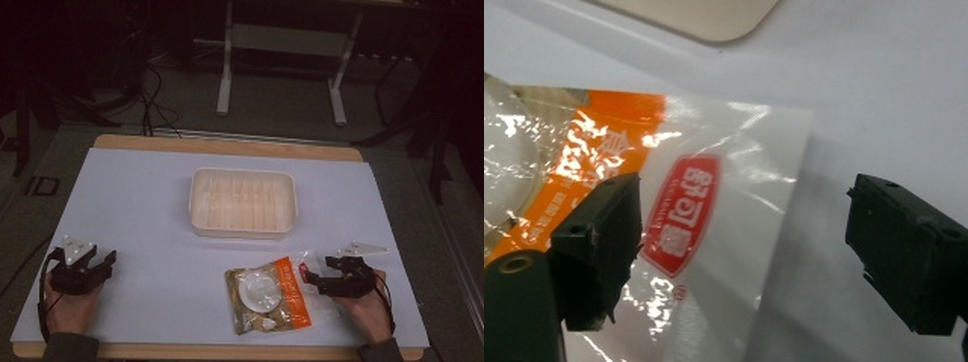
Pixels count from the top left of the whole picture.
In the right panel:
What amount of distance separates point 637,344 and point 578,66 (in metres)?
0.162

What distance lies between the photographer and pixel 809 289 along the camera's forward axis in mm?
120

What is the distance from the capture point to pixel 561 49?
20.5 cm

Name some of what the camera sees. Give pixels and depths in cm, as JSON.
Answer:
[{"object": "packet", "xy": [682, 215], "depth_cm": 12.0}]

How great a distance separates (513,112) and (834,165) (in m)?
0.141

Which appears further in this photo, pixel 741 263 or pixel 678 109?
pixel 678 109

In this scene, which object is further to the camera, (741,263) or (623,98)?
(623,98)

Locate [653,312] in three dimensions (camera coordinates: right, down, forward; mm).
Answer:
(-25, 45, 111)

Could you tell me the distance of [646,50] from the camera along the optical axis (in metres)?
0.192

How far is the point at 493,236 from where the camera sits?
0.125 meters

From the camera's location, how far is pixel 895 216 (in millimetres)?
78

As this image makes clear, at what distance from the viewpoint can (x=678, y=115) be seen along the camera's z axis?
14.1 cm

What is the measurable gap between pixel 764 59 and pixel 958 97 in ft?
0.298

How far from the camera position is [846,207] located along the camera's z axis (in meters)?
0.133

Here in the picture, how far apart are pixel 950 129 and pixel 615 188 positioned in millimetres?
138

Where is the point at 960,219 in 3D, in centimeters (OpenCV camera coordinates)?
(8.7, 1.4, 12.4)

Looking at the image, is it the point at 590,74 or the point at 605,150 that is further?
the point at 590,74

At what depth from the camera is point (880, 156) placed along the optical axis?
141 millimetres
